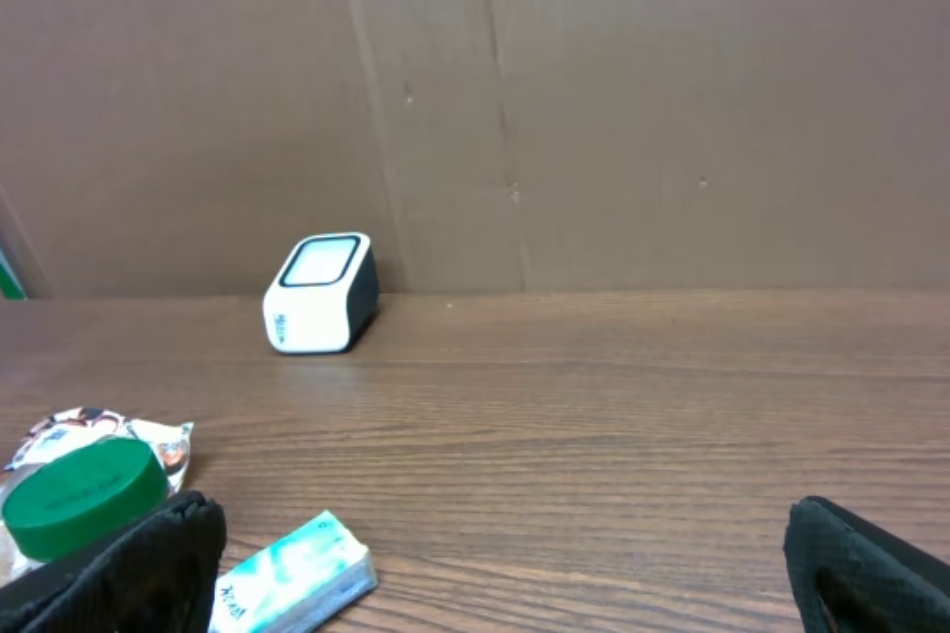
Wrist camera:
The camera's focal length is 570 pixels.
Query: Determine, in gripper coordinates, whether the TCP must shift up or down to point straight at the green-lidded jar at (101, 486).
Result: Down.
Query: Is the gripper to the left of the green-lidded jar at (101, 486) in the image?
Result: no
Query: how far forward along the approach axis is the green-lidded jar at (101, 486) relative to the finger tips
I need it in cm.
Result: Approx. 14.8 centimeters.
